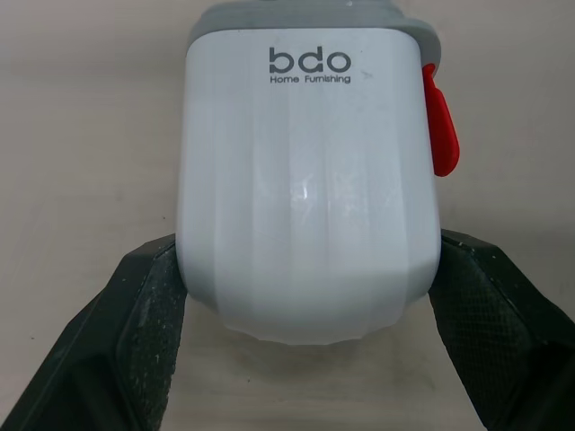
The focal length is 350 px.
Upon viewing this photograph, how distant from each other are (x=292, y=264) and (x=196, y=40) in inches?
2.44

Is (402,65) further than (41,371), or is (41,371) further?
(402,65)

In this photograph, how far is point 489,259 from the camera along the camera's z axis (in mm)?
71

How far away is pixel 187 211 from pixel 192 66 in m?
0.038

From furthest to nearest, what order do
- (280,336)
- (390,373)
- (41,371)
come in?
(390,373) → (280,336) → (41,371)

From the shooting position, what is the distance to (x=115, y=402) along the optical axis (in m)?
0.058

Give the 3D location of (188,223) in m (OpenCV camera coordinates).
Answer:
(-0.022, 0.002, 0.078)

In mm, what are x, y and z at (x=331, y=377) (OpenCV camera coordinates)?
(14, 52, 113)

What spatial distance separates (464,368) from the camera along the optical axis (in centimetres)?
7.6

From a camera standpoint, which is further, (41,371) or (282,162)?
(282,162)

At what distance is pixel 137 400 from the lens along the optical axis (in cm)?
6.1

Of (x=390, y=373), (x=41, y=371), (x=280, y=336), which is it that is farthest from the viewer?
(x=390, y=373)

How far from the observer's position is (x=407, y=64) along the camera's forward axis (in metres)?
0.086

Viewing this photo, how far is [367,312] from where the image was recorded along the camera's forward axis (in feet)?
0.240

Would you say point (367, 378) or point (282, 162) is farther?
point (367, 378)

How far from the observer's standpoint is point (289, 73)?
8.3cm

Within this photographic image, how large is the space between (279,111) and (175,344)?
0.059m

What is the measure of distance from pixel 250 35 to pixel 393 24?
0.116ft

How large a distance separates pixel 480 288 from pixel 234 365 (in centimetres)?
7.6

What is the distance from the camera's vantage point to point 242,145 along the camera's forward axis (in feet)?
0.260

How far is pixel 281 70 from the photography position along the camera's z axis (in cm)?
8.3

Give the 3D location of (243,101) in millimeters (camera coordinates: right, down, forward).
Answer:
(-11, -27, 82)

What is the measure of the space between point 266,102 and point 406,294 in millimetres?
52
